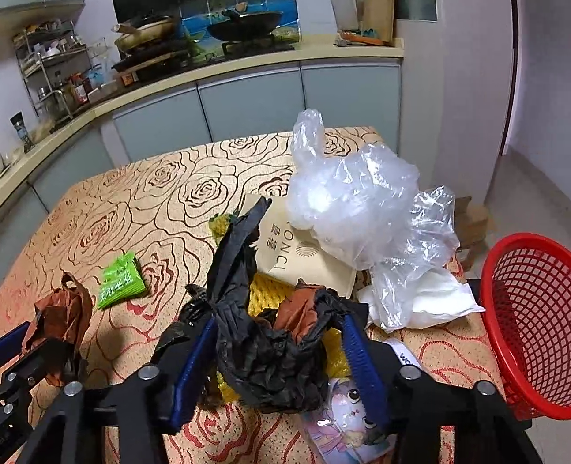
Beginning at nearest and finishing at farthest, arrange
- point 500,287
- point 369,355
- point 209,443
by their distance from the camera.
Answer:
point 369,355 < point 209,443 < point 500,287

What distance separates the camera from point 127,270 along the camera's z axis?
223 mm

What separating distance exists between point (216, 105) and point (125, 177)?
22.60 inches

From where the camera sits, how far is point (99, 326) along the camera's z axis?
7.86 inches

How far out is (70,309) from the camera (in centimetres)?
13.2

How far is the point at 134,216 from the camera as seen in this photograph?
0.322 meters

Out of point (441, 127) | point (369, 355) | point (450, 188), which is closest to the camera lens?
point (369, 355)

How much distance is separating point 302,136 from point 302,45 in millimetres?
1073

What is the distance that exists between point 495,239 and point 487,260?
1213mm

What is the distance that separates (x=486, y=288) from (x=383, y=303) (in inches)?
4.44

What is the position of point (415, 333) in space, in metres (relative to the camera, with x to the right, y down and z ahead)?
(0.092, 0.069, 0.165)

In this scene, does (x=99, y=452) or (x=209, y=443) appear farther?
(x=209, y=443)

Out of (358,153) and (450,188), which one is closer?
(358,153)

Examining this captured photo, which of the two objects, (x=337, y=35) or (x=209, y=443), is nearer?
(x=209, y=443)

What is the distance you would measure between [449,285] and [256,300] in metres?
0.136

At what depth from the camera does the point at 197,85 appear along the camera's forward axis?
0.826 metres

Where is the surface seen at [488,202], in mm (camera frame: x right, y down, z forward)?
(1188, -197, 1261)

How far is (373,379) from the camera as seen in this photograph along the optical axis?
72mm

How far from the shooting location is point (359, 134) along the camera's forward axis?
410 mm

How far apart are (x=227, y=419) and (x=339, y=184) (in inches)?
6.18

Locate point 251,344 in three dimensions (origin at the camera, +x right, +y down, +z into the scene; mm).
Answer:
(-13, 42, 97)

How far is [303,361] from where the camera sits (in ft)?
0.336

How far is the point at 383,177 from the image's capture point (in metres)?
0.122
